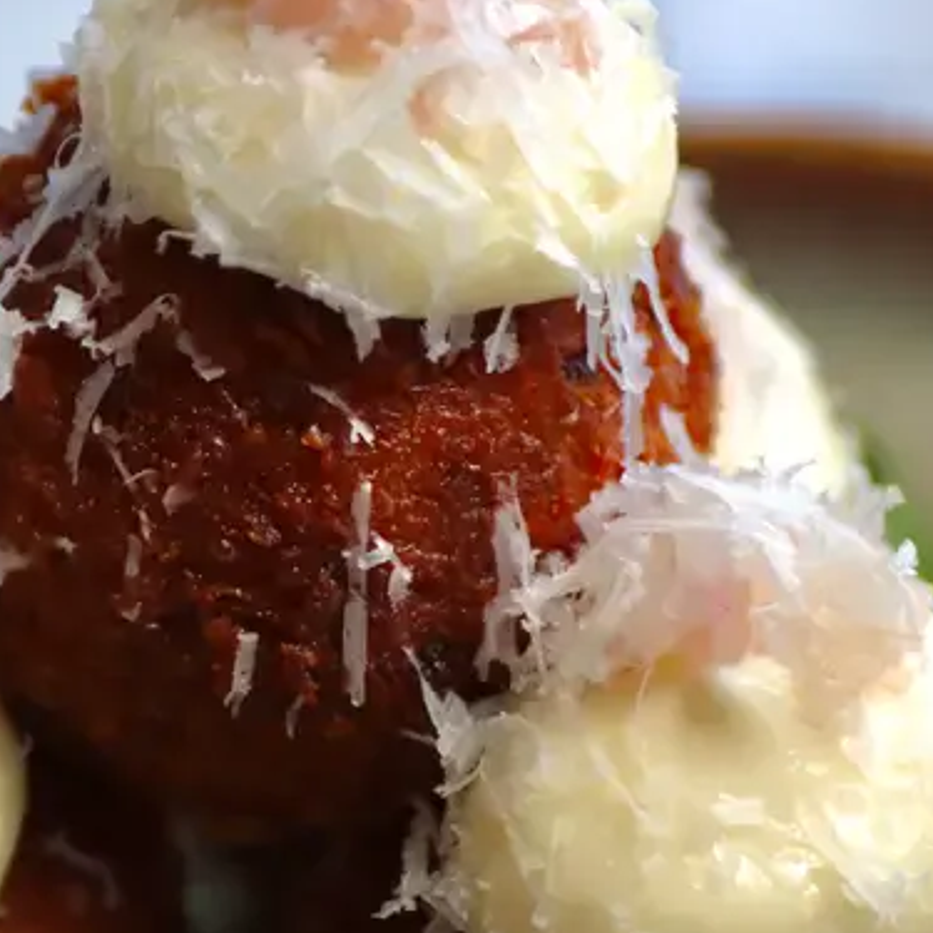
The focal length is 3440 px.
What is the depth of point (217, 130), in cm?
17.2
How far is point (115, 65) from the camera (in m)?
0.177
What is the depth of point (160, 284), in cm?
17.6
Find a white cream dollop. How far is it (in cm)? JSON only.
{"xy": [399, 110], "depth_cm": 17.0}
